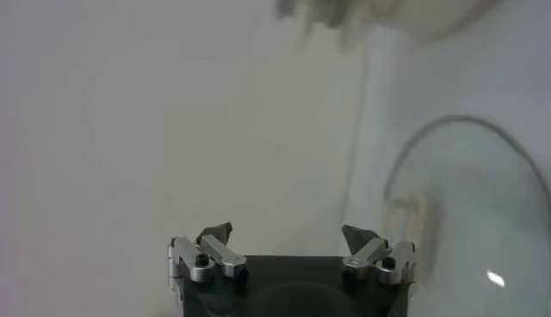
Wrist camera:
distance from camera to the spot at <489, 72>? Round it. about 11 inches
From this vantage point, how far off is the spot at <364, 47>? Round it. about 26 inches
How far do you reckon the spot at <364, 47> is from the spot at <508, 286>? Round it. about 22 inches
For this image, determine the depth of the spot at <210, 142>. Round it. about 27 inches
